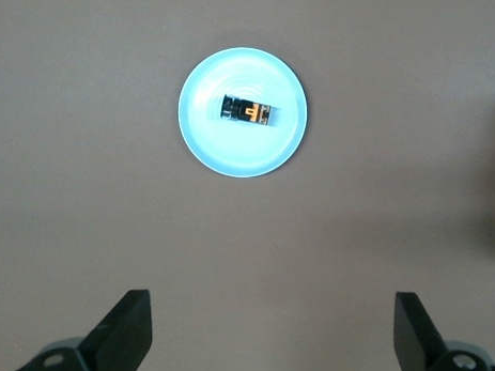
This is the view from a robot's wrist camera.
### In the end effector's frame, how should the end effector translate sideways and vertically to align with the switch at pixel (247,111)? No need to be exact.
Move 6 centimeters to the left and 9 centimeters up.

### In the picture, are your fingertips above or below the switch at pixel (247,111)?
The fingertips appear below the switch at pixel (247,111) in the picture.

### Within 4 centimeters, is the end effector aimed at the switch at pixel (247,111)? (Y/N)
N

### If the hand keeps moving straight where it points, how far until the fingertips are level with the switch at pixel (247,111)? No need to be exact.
About 42 centimeters along the axis.

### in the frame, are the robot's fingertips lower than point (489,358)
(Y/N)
N.

